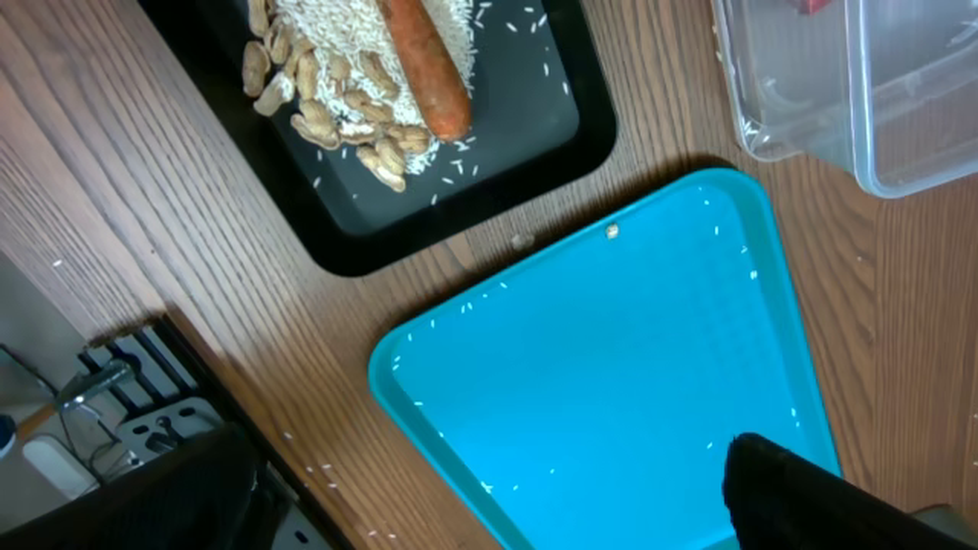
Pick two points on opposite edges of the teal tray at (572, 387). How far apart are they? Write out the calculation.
Actual span: about 30.9 cm
Edge pixels: (455, 491), (798, 311)
Apparent span = sqrt((798 - 455)^2 + (491 - 311)^2) = 387 px
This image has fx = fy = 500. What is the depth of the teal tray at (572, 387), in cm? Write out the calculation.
Depth = focal length * actual span / apparent span = 500 * 30.9 / 387 = 39.9 cm
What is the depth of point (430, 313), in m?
0.336
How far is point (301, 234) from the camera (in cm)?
28.5
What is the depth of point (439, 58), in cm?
25.0
